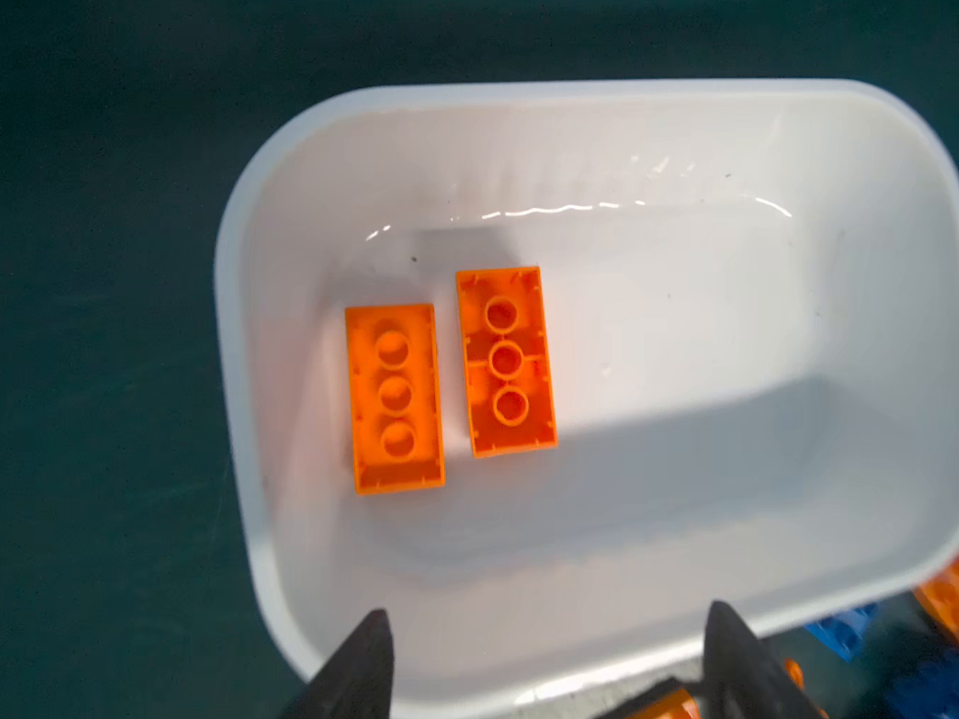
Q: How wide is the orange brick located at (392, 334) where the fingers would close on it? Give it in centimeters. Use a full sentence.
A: The breadth of the orange brick located at (392, 334) is about 3.0 centimeters.
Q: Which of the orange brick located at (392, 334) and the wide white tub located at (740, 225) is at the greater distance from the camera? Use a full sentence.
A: Comparing the orange brick located at (392, 334) with the wide white tub located at (740, 225), the object at greater depth is the wide white tub.
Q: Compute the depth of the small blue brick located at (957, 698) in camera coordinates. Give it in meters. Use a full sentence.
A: Measured from the camera, the small blue brick located at (957, 698) is 0.215 meters away.
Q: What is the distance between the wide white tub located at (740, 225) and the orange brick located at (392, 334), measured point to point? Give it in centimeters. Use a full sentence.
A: Going straight from the wide white tub located at (740, 225) to the orange brick located at (392, 334) covers 15.7 centimeters.
